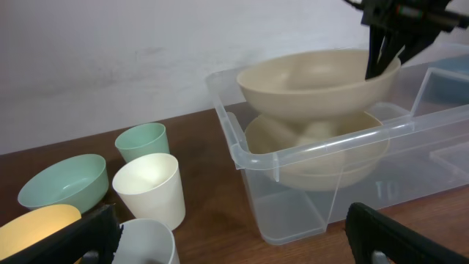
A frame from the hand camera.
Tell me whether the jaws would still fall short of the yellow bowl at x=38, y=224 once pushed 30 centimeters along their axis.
Nope

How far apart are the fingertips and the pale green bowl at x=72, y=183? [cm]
43.3 centimeters

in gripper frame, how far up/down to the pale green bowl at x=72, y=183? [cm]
Down: 19.1 centimeters

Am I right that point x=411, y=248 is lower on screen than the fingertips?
Yep

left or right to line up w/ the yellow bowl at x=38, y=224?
Left

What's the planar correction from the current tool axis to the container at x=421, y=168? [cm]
Right: 20.4 centimeters and down: 7.7 centimeters

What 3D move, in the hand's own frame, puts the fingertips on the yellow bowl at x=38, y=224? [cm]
Left: 25.2 centimeters, down: 16.6 centimeters and forward: 14.8 centimeters

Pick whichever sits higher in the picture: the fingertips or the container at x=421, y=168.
The container at x=421, y=168

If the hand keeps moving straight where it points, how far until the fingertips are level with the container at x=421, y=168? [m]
0.144 meters

